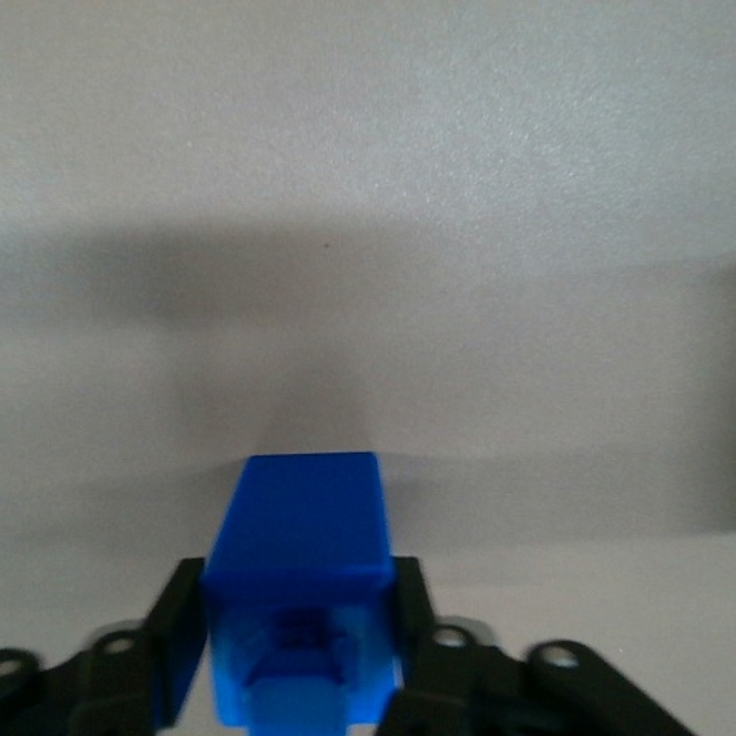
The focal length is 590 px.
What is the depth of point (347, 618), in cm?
12.9
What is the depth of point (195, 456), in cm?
20.1
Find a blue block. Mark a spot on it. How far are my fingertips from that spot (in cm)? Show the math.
Where the fingertips would meet: at (304, 572), depth: about 15.5 cm
Blue block: at (298, 578), depth: about 13.2 cm
Forward = object depth - fingertip depth = 13.2 - 15.5 = -2.3 cm
Right of the fingertips: about 0.0 cm
Down from the fingertips: about -0.6 cm
Total distance = sqrt(forward^2 + right^2 + down^2) = sqrt((-2.3)^2 + 0.0^2 + (-0.6)^2) = 2.4 cm
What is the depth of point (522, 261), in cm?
18.4
